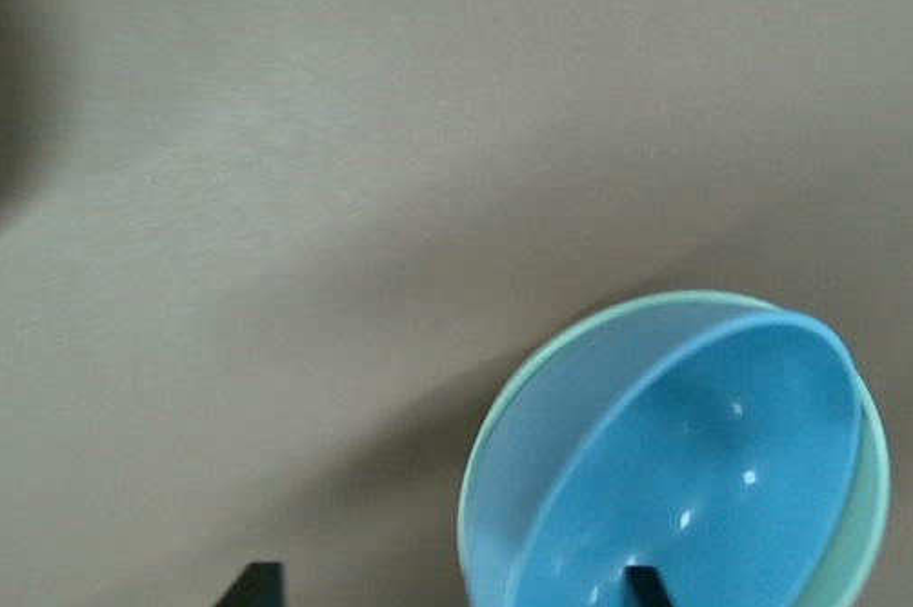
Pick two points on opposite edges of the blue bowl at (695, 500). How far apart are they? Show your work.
Actual size ≈ 14.4 cm
Edge pixels: (466, 588), (879, 415)
Apparent size = √((879 - 466)² + (588 - 415)²) = 448 px
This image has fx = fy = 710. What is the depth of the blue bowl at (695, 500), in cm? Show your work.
Distance = focal length × actual size / apparent size = 710 × 14.4 / 448 = 22.8 cm
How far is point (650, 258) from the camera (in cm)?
25.0
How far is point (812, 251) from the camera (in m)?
0.257
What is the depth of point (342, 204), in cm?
23.5
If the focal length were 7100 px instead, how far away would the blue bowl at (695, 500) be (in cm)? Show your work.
Distance = focal length × actual size / apparent size = 7100 × 14.4 / 448 = 228.2 cm
